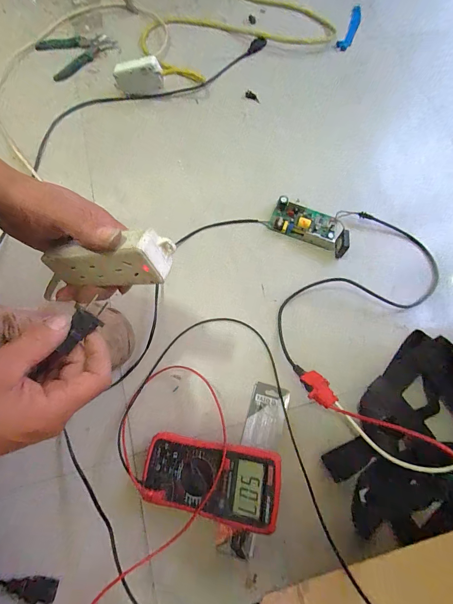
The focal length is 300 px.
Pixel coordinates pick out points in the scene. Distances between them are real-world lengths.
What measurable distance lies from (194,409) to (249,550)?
201mm

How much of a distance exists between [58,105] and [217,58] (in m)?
0.41

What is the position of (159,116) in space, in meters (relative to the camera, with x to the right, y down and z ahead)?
(-0.151, -0.418, 0.684)

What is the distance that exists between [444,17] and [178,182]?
102.3 centimetres

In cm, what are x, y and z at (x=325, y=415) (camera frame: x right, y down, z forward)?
(15.7, 17.9, 47.9)

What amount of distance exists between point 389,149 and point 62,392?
37.98 inches

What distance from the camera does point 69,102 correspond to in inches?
26.62

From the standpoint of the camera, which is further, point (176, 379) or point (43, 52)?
point (43, 52)

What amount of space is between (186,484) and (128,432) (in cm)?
12.0

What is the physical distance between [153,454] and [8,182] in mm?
362

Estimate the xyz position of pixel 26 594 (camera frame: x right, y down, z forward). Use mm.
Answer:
(-257, 376, 389)

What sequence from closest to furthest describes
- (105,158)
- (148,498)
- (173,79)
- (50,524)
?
(148,498)
(50,524)
(173,79)
(105,158)

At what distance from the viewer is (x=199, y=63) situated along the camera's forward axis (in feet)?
2.62

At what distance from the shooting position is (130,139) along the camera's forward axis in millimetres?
722

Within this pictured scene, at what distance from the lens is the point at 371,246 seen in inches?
23.27

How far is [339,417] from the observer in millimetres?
476

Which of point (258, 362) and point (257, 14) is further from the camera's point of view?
point (257, 14)

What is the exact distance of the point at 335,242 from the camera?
570 millimetres

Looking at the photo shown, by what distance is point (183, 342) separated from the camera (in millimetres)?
512

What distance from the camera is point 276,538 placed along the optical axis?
42.3 centimetres

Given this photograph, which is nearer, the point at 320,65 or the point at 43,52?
the point at 43,52

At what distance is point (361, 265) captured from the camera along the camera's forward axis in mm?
571

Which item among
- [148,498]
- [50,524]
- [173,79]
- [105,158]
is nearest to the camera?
[148,498]
